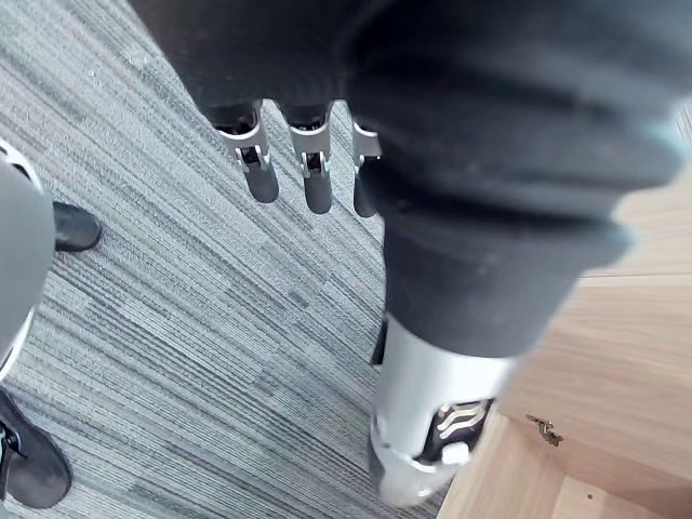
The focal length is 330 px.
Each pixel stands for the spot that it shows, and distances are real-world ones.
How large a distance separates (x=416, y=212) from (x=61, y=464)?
63.2 centimetres

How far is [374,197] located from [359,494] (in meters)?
0.79

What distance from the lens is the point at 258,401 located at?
23.27 inches

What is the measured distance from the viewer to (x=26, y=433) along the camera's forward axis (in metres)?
0.43

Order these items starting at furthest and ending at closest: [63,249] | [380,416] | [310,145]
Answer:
[63,249] → [310,145] → [380,416]

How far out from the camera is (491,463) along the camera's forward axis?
31.86 inches

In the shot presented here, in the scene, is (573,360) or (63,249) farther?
(573,360)

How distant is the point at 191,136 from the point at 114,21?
0.650ft

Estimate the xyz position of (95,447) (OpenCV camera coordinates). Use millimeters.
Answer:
(-372, 254, 469)

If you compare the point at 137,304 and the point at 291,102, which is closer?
the point at 291,102

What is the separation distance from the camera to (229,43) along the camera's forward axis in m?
0.06

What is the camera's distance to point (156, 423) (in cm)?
50.9

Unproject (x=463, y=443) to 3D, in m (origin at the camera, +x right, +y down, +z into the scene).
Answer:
(0.022, 0.036, 0.067)

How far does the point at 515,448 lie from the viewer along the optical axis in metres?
0.85

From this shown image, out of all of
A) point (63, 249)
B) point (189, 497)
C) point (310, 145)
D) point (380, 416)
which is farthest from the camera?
point (189, 497)

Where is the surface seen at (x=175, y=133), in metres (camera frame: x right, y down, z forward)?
(-0.299, -0.226, 0.549)

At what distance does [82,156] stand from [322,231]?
0.40 meters

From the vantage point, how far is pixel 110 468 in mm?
476

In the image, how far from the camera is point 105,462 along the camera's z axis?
473 millimetres

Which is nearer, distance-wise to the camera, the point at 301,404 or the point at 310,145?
the point at 310,145

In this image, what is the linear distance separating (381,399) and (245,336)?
0.56 m

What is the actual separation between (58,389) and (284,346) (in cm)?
32.5

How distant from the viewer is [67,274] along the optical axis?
0.47 metres
